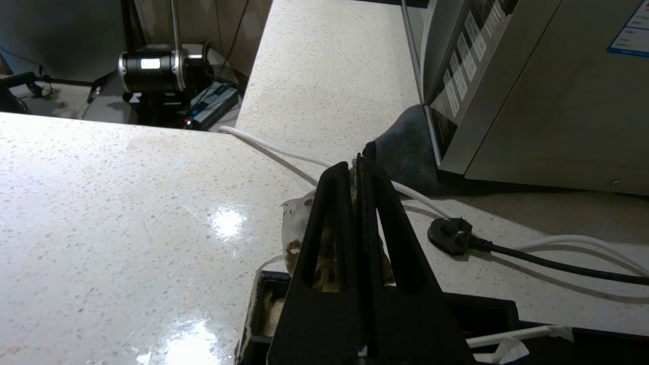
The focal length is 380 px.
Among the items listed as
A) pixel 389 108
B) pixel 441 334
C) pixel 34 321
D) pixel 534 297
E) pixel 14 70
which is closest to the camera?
pixel 441 334

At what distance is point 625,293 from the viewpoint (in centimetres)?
34.8

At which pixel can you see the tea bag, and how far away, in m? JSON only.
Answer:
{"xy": [295, 219], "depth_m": 0.139}

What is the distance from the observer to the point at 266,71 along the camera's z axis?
522 millimetres

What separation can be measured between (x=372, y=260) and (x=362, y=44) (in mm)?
535

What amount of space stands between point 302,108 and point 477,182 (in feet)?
0.736

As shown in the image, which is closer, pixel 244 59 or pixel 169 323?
pixel 169 323

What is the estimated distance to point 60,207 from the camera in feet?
1.159

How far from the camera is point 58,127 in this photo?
42.2 centimetres

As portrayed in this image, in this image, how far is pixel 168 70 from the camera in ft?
3.763

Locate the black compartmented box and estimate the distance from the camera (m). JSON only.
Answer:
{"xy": [262, 327], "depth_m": 0.217}

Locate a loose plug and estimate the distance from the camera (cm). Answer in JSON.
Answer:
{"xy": [453, 235], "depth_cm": 35.3}

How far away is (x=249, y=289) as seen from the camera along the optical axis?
308 mm

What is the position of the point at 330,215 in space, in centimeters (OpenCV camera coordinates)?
(0.2, 1.0, 11.2)

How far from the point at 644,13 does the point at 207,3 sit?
53.85 inches

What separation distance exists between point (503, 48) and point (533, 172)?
0.152 metres

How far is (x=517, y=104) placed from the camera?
318 millimetres

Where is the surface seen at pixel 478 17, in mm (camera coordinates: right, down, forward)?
(133, -142, 326)

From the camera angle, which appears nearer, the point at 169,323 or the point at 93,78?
the point at 169,323

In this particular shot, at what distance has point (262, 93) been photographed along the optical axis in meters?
0.490
